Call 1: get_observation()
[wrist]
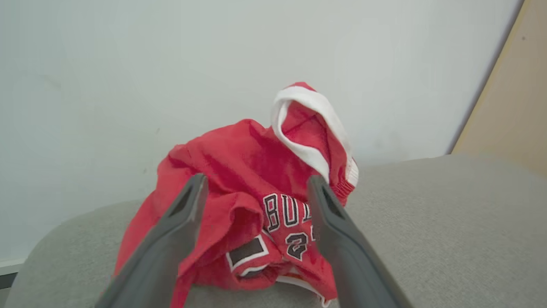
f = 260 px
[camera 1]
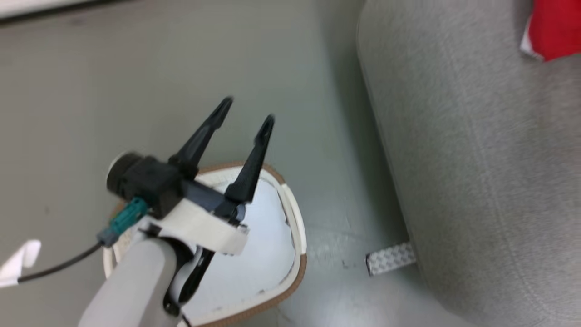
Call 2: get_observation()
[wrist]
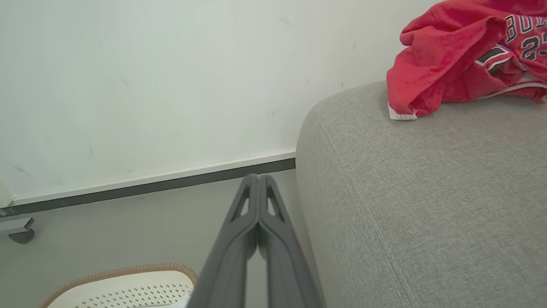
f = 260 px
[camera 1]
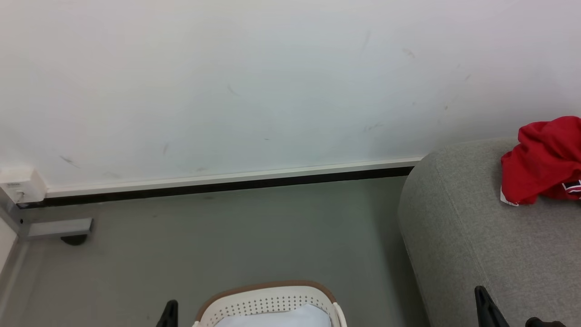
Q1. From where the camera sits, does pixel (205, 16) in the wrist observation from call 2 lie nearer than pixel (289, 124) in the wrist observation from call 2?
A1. Yes

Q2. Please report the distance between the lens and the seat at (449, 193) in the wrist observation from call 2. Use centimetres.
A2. 22.6 centimeters

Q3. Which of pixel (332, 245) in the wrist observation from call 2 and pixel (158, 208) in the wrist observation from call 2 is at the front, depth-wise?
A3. Pixel (332, 245) in the wrist observation from call 2

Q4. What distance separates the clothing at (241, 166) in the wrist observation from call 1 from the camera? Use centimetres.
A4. 16.7 centimeters

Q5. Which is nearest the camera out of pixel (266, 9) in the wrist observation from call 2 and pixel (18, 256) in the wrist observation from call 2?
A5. Pixel (266, 9) in the wrist observation from call 2

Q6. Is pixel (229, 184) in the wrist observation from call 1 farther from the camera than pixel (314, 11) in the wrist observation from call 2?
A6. No

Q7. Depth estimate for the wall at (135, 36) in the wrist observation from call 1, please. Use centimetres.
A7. 41.1 centimeters

